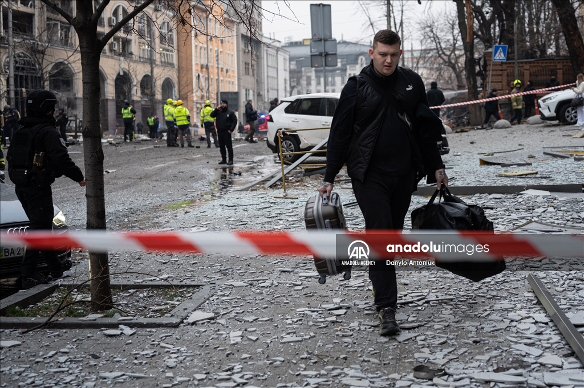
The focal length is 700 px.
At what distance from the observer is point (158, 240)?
3990 millimetres

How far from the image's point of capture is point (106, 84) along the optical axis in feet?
200

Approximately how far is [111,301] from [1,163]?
650cm

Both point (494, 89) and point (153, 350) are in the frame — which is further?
point (494, 89)

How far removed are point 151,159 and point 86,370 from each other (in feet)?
61.1

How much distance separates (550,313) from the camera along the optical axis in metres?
4.89

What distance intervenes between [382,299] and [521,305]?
1.14 meters

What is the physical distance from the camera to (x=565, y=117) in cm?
2575

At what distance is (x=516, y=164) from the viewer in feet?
45.2

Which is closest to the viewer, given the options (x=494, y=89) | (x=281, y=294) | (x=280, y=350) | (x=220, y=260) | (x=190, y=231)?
(x=280, y=350)

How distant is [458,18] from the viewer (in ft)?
105

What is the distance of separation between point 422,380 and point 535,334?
42.3 inches

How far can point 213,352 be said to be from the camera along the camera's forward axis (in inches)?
181

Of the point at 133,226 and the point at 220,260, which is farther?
the point at 133,226

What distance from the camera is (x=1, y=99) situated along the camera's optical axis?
43.2 metres

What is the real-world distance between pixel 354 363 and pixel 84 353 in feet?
5.89

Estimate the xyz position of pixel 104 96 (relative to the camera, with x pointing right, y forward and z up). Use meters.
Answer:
(-16.12, 60.56, 8.44)

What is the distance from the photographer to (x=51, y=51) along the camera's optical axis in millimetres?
53469

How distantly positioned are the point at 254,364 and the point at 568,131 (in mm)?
20920

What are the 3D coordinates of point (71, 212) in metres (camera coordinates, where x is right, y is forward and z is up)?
(-3.65, 11.62, -0.30)

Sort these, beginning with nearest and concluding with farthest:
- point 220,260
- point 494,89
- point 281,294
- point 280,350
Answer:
point 280,350 → point 281,294 → point 220,260 → point 494,89

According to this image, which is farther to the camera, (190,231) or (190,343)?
(190,231)

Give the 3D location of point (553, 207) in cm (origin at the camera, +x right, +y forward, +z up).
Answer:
(335, 902, -17)
